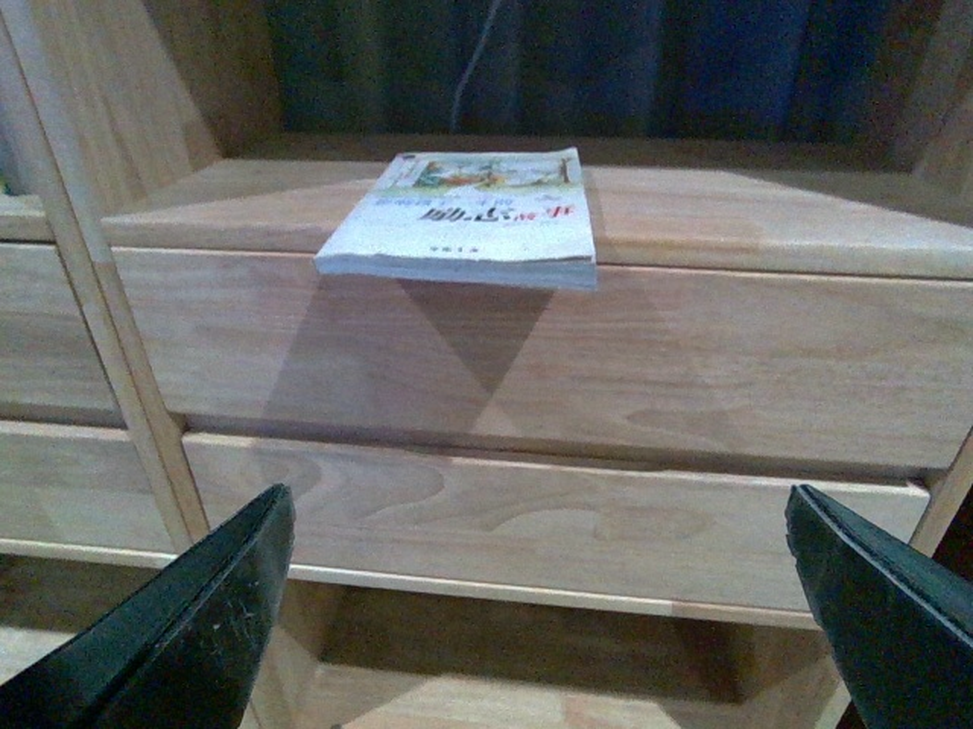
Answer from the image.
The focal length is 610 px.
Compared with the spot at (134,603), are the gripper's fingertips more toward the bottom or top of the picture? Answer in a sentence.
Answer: The gripper's fingertips are nearer the top of the picture than the spot at (134,603).
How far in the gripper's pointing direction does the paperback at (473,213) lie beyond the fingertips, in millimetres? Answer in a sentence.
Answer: Measured along the approach axis, the fingertips are short of the paperback at (473,213) by 271 mm.
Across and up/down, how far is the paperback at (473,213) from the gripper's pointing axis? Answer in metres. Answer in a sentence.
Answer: The in-plane displacement from the gripper axis to the paperback at (473,213) amounts to 0.017 m left and 0.026 m down.
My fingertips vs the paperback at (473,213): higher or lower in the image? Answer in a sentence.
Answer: The fingertips are lower in the image.
